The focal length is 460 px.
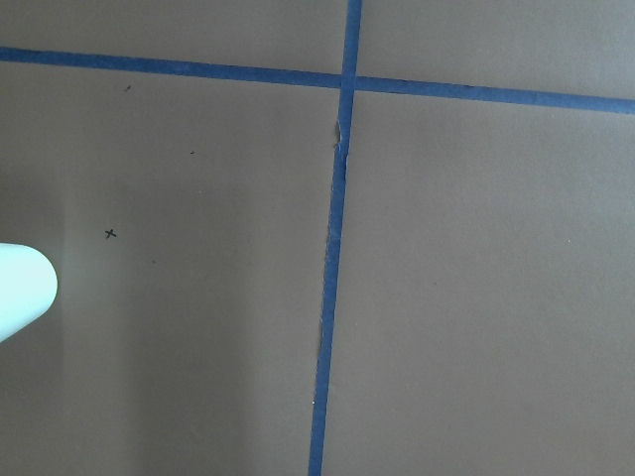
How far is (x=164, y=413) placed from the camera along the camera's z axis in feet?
1.141

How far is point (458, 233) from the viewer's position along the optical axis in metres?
0.343

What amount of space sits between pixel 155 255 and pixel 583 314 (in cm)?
32.7

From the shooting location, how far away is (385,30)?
332 millimetres

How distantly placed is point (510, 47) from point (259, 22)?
183 millimetres

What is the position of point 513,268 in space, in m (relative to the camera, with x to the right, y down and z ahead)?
(0.147, 0.024, 0.346)

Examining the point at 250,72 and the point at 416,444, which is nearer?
the point at 250,72

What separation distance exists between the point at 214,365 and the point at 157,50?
23.5 centimetres

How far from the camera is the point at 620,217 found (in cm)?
34.6

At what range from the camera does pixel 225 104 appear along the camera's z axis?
33.3cm

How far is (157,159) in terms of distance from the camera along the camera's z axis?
13.15 inches

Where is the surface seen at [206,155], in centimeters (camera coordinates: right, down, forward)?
(-8.2, -5.9, 33.5)

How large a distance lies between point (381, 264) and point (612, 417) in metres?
0.220

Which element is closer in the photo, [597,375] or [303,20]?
[303,20]

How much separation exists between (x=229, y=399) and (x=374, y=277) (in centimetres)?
14.4

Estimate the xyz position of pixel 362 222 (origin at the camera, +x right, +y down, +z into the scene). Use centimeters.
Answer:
(3.3, -1.0, 34.1)

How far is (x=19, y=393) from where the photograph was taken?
344 mm

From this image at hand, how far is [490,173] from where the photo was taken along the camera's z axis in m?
0.341

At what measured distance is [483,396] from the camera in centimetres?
35.3

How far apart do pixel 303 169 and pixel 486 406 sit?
23.0cm
